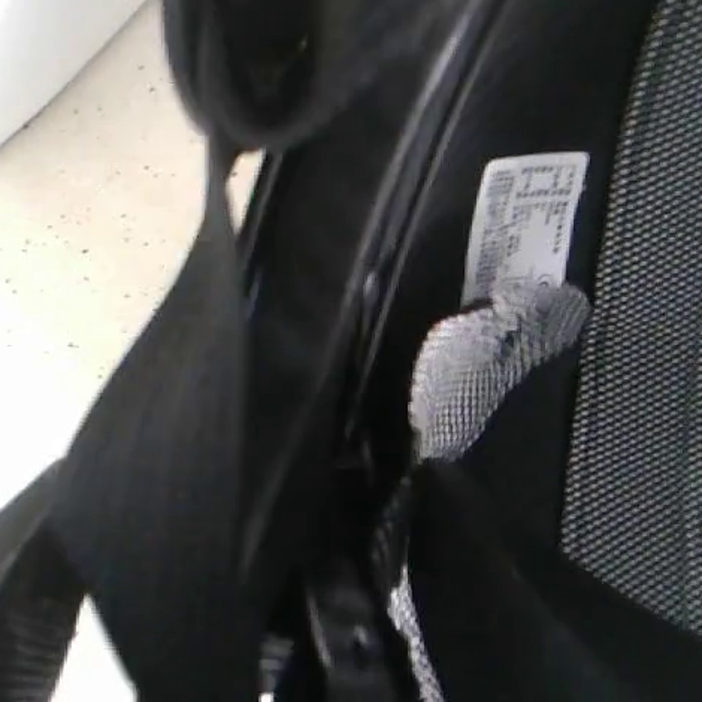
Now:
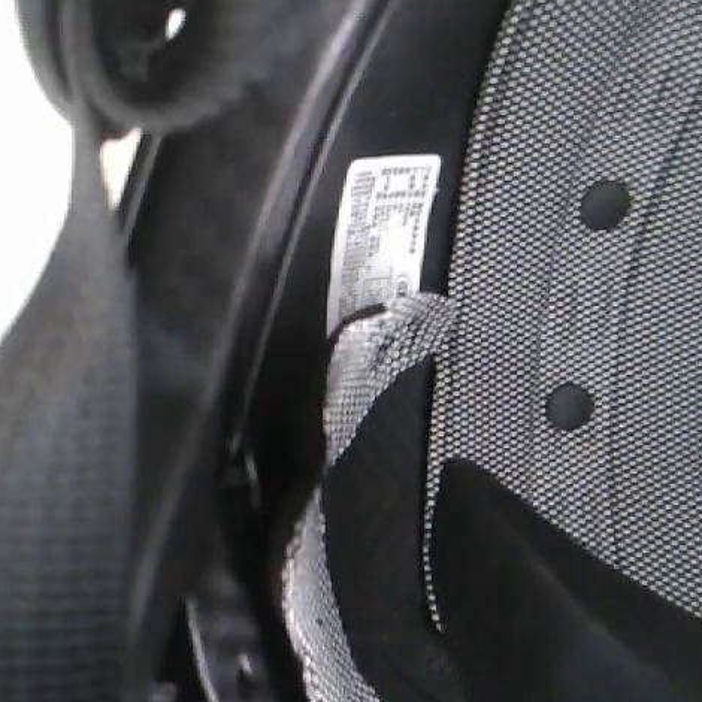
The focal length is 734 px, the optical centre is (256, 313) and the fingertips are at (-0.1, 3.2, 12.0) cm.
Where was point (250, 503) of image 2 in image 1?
[366, 484]
